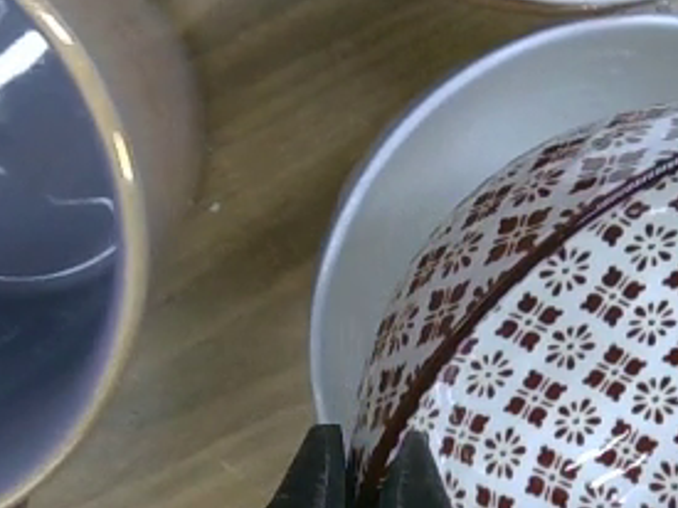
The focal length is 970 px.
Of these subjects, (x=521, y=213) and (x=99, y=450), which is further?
(x=99, y=450)

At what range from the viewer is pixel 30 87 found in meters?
0.22

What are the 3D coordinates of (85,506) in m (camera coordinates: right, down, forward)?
(-0.066, 0.066, 0.252)

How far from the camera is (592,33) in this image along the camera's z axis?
0.16m

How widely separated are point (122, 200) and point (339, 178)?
0.404 ft

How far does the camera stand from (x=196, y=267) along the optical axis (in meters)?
0.24

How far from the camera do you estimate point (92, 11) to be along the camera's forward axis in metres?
0.14

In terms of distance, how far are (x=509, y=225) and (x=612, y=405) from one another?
68 millimetres

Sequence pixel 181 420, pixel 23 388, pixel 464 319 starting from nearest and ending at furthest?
1. pixel 464 319
2. pixel 23 388
3. pixel 181 420

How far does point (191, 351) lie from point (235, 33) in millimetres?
77

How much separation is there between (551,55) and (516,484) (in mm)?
75

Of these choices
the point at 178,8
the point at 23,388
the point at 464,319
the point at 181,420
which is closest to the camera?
the point at 464,319

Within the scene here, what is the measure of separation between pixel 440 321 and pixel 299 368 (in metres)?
0.13

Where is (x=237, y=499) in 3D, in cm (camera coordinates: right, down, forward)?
(-2.7, 6.5, 25.4)

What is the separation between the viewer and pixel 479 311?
0.360 feet

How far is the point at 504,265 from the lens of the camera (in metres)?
0.11

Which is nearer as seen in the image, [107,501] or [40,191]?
[40,191]

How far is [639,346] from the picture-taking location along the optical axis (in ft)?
0.56

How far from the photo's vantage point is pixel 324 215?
238 mm

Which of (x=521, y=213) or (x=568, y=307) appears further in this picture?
(x=568, y=307)

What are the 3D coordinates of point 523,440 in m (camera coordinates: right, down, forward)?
(0.033, 0.034, 0.170)

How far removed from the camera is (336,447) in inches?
5.15

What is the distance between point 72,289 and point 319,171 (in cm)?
6.3
